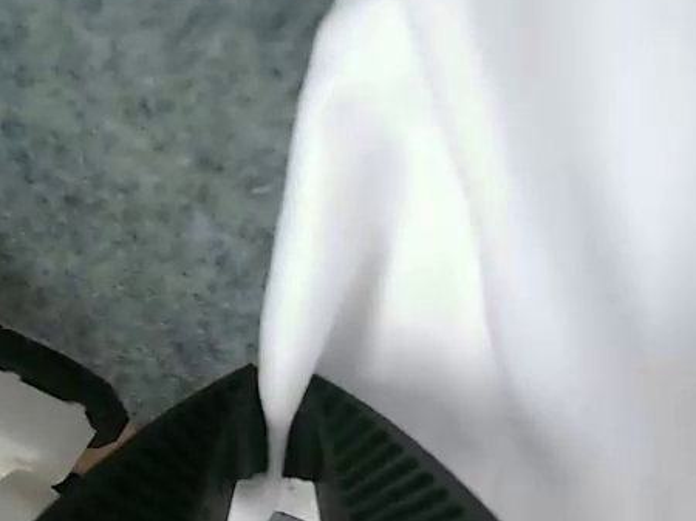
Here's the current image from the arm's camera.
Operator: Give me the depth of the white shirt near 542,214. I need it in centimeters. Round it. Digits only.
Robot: 10
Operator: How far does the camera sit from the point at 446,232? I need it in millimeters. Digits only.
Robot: 103
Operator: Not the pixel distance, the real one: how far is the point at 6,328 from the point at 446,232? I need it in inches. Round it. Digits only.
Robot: 4
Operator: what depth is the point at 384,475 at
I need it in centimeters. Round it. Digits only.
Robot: 10
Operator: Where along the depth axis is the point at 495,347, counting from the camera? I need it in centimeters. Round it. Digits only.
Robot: 11
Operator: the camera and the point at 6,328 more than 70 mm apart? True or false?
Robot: true
